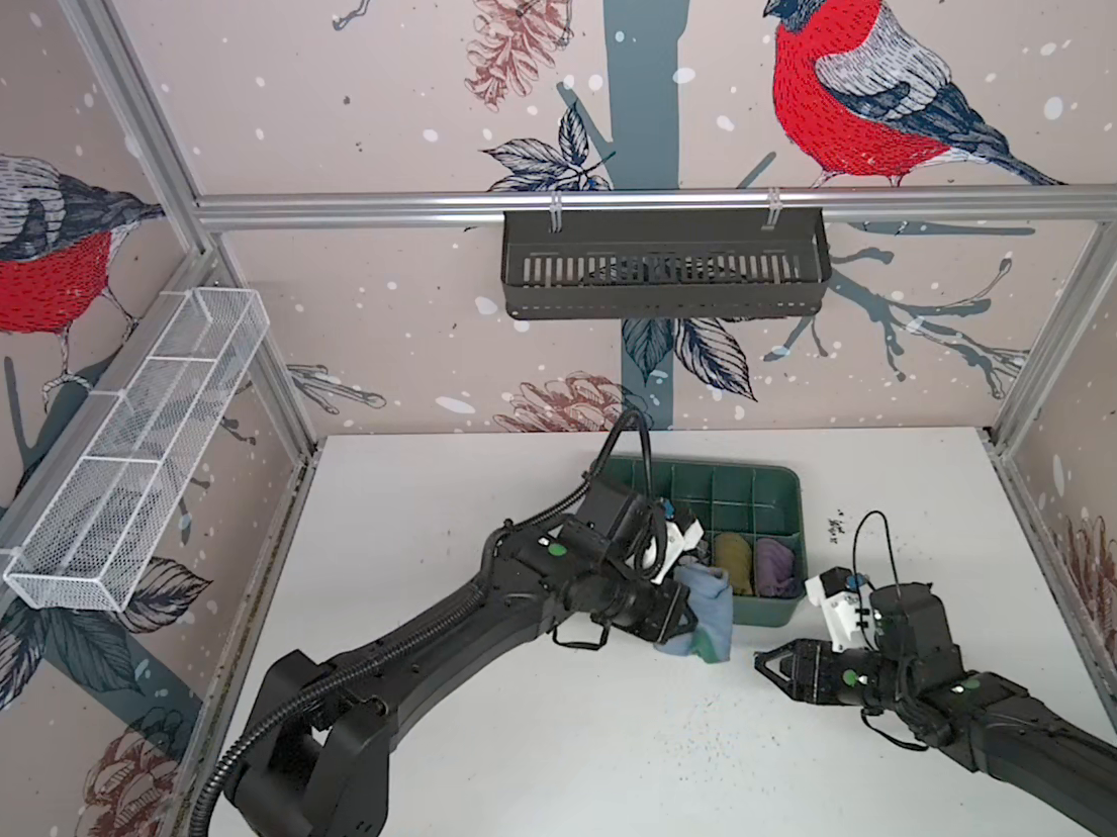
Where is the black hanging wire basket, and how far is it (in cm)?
(596, 263), 107.5 cm
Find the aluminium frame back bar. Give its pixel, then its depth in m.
(1110, 210), 0.936 m
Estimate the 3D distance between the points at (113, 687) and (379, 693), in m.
0.54
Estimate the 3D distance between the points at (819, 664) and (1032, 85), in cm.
71.4
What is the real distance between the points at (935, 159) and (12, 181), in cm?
100.9
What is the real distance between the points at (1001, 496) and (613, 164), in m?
0.77
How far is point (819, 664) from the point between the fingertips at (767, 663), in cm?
10.9
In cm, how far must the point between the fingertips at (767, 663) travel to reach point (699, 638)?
11.0
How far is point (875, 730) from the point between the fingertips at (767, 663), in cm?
14.7
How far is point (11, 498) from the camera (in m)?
0.68
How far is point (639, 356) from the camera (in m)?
1.16
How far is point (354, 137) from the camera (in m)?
0.90
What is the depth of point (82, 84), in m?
0.79
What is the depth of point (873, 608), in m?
0.70
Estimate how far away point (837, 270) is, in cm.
104.3
